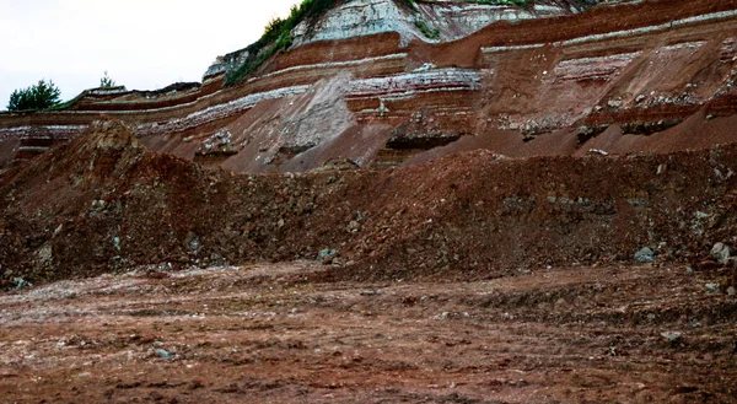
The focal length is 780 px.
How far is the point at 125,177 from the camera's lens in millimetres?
18266

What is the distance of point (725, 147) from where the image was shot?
1490 cm

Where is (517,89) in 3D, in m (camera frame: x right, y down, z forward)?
(5.11, -3.87, 26.64)

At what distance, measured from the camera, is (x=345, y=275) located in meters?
14.0

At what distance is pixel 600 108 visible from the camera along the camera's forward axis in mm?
23000

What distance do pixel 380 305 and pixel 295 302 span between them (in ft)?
4.33

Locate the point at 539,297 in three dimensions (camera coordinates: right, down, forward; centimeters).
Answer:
(247, 138, 1120)

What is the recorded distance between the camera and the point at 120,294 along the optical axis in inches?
527

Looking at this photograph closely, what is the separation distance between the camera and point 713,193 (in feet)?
46.7

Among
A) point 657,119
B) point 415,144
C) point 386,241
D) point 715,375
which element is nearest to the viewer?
point 715,375

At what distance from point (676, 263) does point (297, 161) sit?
1727 cm

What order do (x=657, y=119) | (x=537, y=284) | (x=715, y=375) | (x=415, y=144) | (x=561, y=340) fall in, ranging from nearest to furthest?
(x=715, y=375) < (x=561, y=340) < (x=537, y=284) < (x=657, y=119) < (x=415, y=144)

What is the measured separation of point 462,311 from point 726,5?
53.8 ft

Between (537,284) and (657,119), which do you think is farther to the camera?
(657,119)

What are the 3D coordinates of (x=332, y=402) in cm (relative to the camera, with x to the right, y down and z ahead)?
(-32, 179, 696)

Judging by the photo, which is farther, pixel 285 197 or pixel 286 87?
pixel 286 87

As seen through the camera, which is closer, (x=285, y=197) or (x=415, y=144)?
(x=285, y=197)

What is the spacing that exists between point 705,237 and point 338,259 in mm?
6514

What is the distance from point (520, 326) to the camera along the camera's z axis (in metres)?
10.1

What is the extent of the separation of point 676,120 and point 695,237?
26.8 ft

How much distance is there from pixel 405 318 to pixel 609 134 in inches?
506

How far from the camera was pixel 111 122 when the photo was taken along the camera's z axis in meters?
20.1

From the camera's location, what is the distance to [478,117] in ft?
85.8
